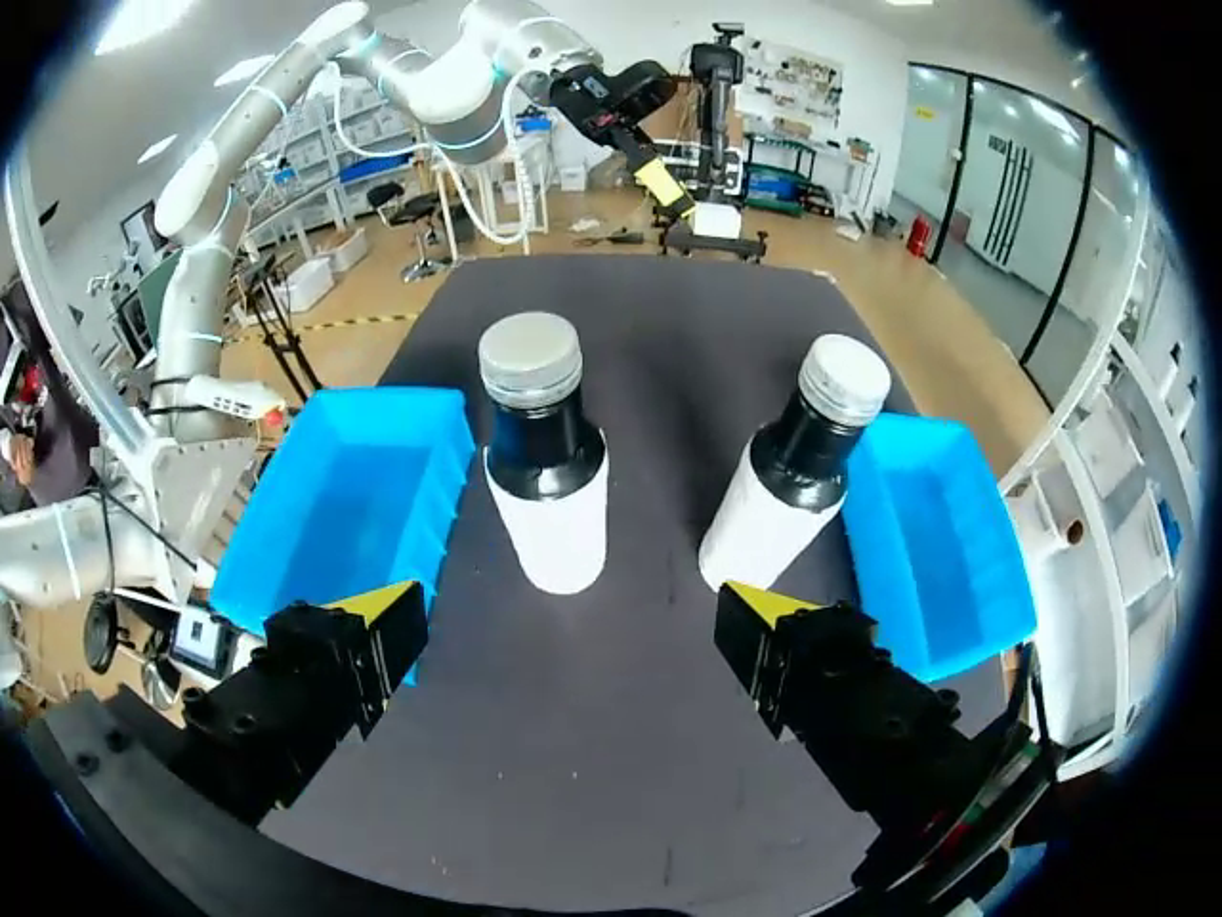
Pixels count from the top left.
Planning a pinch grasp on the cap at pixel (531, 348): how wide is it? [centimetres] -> ~3.7 centimetres
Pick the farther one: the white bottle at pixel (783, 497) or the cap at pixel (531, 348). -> The white bottle
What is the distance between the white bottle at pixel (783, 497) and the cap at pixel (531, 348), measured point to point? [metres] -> ~0.135 metres
